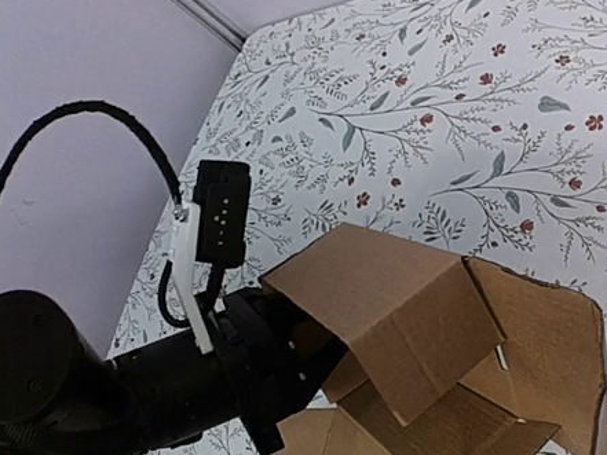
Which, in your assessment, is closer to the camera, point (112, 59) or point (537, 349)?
point (537, 349)

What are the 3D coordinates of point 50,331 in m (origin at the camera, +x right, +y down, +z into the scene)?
(-0.098, 0.039, 0.161)

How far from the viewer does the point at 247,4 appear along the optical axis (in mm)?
755

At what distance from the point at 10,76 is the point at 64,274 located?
32.0 centimetres

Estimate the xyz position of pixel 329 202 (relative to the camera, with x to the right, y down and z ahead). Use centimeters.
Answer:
(2.8, -2.6, 50.0)

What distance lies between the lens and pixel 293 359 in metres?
0.237

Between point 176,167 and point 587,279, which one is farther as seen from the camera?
point 176,167

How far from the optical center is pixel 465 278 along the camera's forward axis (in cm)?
17.6

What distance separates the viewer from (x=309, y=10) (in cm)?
71.3

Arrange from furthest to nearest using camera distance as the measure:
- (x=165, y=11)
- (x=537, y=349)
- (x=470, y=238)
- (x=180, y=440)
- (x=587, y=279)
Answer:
(x=165, y=11)
(x=470, y=238)
(x=587, y=279)
(x=180, y=440)
(x=537, y=349)

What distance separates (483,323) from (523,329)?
0.73 inches

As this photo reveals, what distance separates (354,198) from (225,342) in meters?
0.286

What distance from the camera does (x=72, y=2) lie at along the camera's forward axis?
0.634m

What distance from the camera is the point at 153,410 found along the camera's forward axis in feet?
0.709

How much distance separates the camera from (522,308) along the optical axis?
0.153 metres

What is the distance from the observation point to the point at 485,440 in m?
0.198

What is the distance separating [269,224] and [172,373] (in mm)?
336

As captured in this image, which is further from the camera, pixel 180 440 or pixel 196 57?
pixel 196 57

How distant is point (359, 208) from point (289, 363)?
0.258 m

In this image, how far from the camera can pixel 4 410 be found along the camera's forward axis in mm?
140

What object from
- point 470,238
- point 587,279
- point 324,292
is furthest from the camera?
point 470,238

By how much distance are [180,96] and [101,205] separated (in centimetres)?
23.8

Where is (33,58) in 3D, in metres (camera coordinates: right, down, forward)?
(-0.413, -0.261, 0.608)
